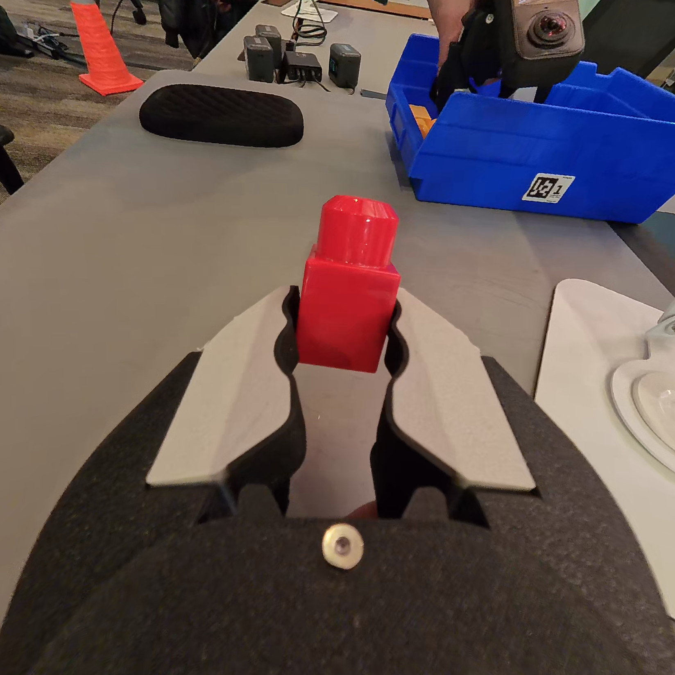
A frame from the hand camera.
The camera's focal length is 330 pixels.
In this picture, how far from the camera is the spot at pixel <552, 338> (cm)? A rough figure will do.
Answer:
About 24 cm from the camera.
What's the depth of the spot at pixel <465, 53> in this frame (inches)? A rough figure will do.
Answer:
About 10 in.
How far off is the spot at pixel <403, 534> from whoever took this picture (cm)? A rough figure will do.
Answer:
I'd say 5 cm.
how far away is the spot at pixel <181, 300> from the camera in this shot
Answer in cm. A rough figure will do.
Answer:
That's 22 cm.
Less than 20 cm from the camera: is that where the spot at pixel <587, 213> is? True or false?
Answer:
False.
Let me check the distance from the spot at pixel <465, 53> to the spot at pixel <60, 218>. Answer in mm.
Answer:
About 352 mm.
